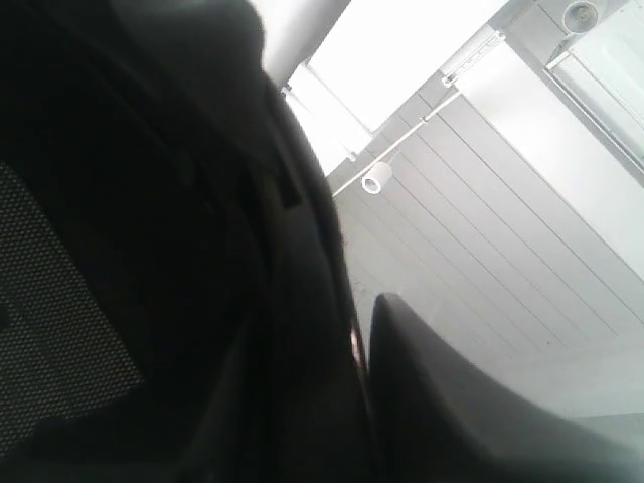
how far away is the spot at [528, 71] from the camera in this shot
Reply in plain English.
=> Roughly 208.9 centimeters.
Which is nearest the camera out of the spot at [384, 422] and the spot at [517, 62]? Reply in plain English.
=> The spot at [384, 422] is closer.
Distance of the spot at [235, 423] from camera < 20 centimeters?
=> yes
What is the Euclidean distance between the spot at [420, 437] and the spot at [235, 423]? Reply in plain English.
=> I'd say 2.9 centimeters.
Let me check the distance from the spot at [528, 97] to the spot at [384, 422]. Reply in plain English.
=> Approximately 229.1 centimeters.
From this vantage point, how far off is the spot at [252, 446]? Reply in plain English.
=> Around 10.1 centimeters.
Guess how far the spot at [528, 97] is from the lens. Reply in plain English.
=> Estimated at 214.0 centimeters.
